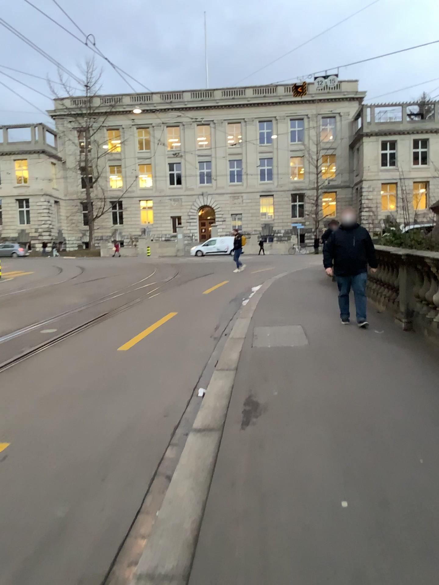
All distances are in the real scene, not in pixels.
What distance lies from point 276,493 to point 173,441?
4.13 feet

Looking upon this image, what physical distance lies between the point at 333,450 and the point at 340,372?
171 cm

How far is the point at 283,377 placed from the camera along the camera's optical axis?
187 inches

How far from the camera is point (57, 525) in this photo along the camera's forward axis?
2.64 meters

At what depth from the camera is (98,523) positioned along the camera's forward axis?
266cm

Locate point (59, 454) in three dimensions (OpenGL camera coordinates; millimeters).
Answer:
(-1152, -1223, -3506)

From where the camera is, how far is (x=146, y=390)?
486 centimetres

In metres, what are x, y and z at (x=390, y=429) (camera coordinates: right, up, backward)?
(1.23, -1.02, -3.44)

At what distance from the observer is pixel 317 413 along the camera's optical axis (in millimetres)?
3787

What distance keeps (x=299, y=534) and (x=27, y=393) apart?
3.36 meters

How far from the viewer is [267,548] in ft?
7.37

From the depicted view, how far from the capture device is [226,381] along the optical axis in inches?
190

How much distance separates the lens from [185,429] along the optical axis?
397 centimetres

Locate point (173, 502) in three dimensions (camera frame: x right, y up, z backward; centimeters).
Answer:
(-25, -123, -274)

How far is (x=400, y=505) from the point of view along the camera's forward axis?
2.52 metres

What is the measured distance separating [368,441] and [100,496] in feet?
5.83
